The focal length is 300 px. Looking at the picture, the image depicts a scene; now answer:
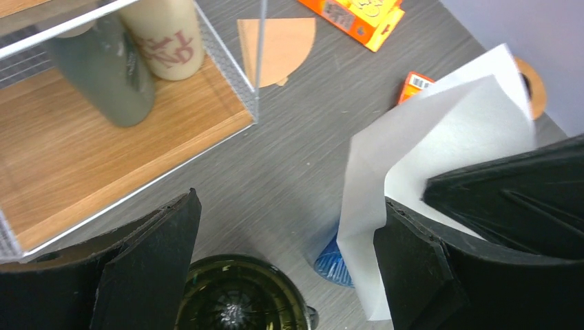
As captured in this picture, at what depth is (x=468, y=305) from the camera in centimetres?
6.9

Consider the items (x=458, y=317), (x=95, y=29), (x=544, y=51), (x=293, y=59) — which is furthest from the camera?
(x=544, y=51)

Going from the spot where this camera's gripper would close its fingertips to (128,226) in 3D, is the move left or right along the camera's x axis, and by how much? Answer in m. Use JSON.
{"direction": "left", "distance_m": 0.052}

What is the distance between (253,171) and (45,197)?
0.765 feet

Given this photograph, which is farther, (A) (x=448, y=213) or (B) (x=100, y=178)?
(B) (x=100, y=178)

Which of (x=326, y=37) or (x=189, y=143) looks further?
(x=326, y=37)

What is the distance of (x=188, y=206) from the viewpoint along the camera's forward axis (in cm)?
13.2

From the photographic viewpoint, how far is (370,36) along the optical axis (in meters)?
0.436

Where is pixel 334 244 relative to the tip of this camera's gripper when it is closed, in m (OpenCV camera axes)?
(0.049, 0.067, 0.171)

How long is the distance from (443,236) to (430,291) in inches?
0.65

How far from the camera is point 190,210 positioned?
135mm

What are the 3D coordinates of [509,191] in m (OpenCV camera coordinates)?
(0.093, 0.011, 0.126)

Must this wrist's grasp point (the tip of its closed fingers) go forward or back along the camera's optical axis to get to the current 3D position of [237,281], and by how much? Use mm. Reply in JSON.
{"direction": "forward", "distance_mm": 69}

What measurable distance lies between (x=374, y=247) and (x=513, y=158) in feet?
0.232

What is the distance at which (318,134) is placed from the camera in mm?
410

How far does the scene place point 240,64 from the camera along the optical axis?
419mm

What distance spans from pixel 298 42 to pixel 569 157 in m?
0.391

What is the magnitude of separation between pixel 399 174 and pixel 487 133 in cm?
4.3

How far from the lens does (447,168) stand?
0.143 meters

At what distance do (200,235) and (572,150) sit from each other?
33.5 centimetres

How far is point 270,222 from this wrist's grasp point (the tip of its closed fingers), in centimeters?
22.7

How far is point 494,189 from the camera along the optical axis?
12.9 cm

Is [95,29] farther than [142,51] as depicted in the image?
No

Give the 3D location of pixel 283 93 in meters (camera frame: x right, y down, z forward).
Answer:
(-0.012, -0.101, 0.418)

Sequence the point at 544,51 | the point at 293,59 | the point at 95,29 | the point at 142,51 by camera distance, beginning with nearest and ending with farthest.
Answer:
the point at 95,29
the point at 142,51
the point at 293,59
the point at 544,51

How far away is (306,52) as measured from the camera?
1.445 feet

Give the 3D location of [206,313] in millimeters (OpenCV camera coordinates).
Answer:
(-65, 113, 224)
